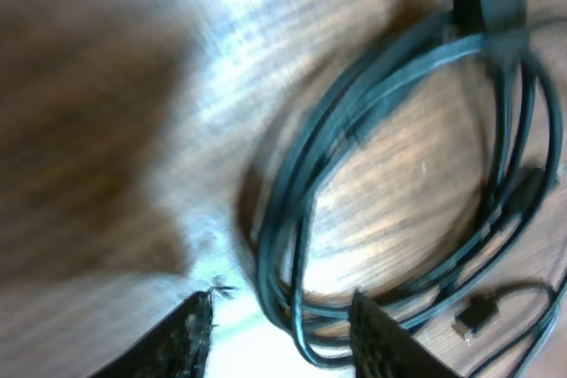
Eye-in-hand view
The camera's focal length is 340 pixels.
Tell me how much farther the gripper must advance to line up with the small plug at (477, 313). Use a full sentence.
The small plug at (477, 313) lies ahead of the gripper tips, along the gripper axis, by 6 cm.
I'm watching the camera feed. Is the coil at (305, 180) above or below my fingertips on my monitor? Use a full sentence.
The coil at (305, 180) appears above the fingertips in the photo.
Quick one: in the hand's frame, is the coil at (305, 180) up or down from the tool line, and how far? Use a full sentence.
The up/down move of the end effector in its own frame that lines it up with the coil at (305, 180) is 3 cm up.
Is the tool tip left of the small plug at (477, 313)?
Yes
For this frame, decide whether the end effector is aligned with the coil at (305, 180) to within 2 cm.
No
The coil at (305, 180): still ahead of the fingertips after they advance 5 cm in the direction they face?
No
